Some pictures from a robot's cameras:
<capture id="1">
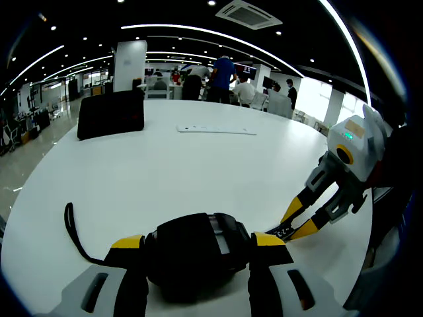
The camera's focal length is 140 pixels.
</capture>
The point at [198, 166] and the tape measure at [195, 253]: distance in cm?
21.5 cm

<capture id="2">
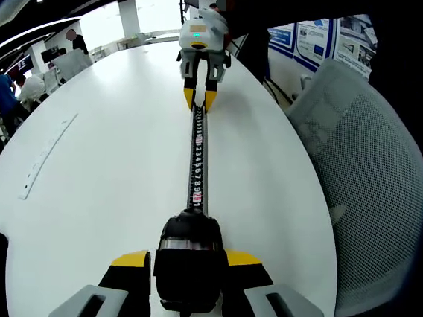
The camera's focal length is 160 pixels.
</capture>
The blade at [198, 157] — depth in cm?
23.2 cm

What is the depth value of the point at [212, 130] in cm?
28.3 cm

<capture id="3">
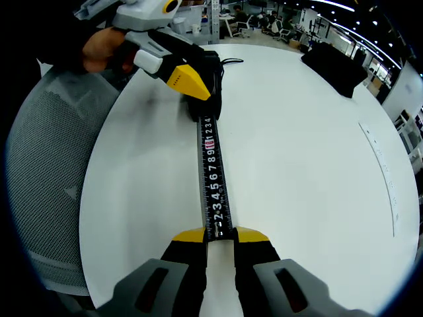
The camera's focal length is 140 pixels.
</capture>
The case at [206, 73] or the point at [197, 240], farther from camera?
the case at [206, 73]

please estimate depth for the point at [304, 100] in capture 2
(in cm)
30.1 cm

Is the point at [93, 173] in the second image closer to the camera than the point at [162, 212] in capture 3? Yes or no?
no

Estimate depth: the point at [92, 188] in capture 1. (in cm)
18.1 cm

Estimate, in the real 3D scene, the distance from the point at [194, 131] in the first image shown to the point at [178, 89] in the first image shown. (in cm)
289.9 cm

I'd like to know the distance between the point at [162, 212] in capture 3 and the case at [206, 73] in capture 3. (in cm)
16.2 cm

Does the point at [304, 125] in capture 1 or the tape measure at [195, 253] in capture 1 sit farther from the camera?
the point at [304, 125] in capture 1

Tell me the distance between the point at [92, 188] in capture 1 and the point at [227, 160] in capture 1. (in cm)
27.9 cm

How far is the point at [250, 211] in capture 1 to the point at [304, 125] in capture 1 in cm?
143.6 cm

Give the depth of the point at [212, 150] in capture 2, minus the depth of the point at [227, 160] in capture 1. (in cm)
-6.1 cm

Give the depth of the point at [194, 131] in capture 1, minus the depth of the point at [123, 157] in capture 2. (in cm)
19.2 cm

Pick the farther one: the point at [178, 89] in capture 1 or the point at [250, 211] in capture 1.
the point at [178, 89] in capture 1

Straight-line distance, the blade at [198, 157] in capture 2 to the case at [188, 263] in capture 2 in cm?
17.1 cm

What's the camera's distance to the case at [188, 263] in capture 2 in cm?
7.2 cm

